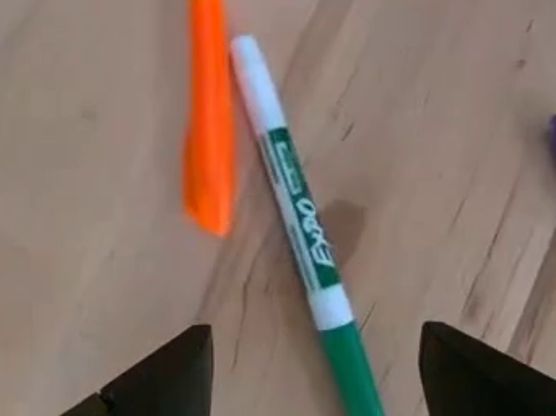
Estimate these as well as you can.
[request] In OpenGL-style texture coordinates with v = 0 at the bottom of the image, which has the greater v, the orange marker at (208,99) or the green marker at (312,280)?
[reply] The orange marker.
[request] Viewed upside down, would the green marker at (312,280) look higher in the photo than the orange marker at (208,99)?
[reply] Yes.
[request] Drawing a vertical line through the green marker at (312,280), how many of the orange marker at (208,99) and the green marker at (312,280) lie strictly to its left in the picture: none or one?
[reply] One.
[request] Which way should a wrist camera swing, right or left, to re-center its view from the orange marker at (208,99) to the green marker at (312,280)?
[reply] Right.
